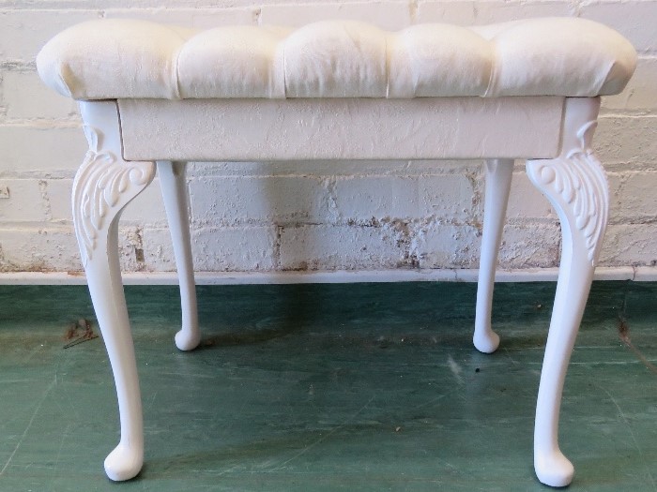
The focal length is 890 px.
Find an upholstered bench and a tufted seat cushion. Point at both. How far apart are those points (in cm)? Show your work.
Upholstered bench: pixel (337, 121), depth ~ 80.4 cm
Tufted seat cushion: pixel (337, 60), depth ~ 76.3 cm
Gap in the image plane ~ 4.7 cm
Depth gap = 80.4 - 76.3 = 4.1 cm
Straight-line distance = sqrt(gap in the image plane**2 + depth gap**2) = sqrt(4.7**2 + 4.1**2) = 6.2 cm
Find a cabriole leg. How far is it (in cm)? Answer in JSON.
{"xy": [574, 275], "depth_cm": 85.4}
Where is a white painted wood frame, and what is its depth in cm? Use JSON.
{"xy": [340, 138], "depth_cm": 80.9}
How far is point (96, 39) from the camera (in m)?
0.78
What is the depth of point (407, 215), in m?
1.22
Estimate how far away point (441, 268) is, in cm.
125.2
